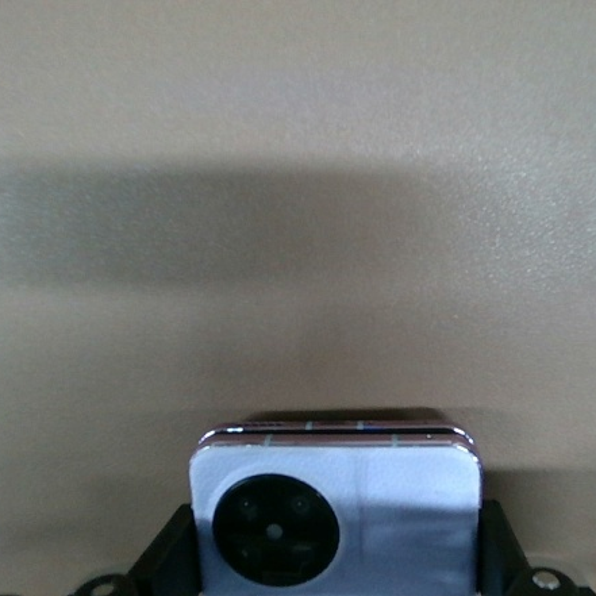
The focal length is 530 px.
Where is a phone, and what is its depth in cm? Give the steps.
Pixel: (335, 531)
Edges: (197, 534), (476, 534)
Apparent size = 476 − 197 = 279 px
True size ≈ 7.3 cm
Distance = focal length × true size ÷ apparent size = 530 × 7.3 ÷ 279 = 13.9 cm
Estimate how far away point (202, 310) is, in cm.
14.4
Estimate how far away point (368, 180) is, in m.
0.137
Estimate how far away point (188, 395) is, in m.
0.148
